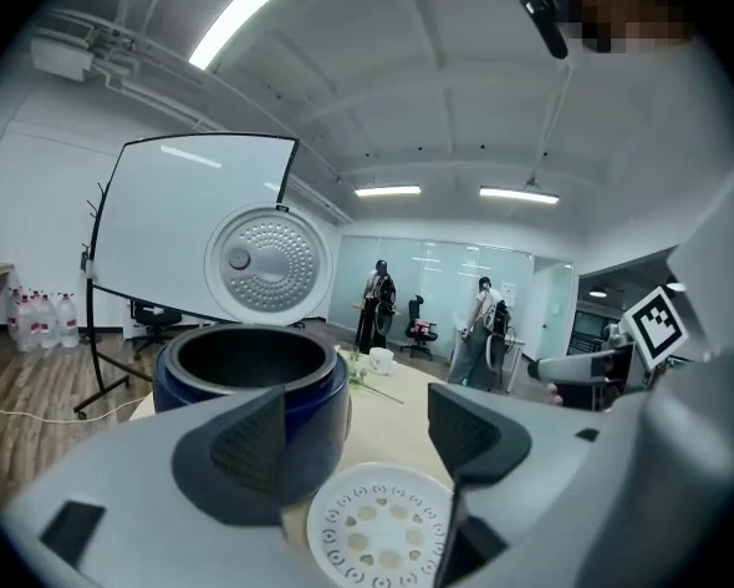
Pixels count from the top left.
pixel column 203, row 370 vs pixel column 381, row 163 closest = pixel column 203, row 370
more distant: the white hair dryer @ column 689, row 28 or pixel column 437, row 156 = no white hair dryer visible
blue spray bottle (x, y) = no blue spray bottle in this image
range to the whiteboard stand @ column 195, row 224 (feet) = 2
